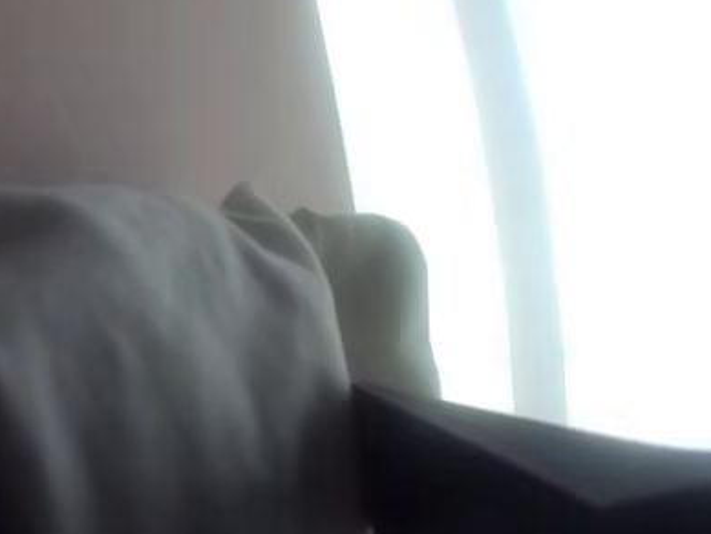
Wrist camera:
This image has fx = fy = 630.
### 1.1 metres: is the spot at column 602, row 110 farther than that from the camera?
no

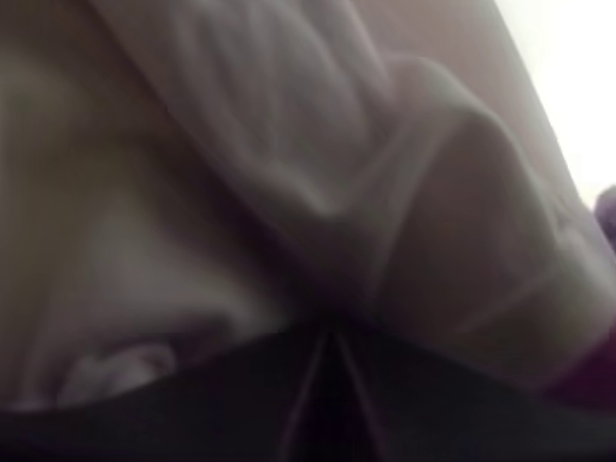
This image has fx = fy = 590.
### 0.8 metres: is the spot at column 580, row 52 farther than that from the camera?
no

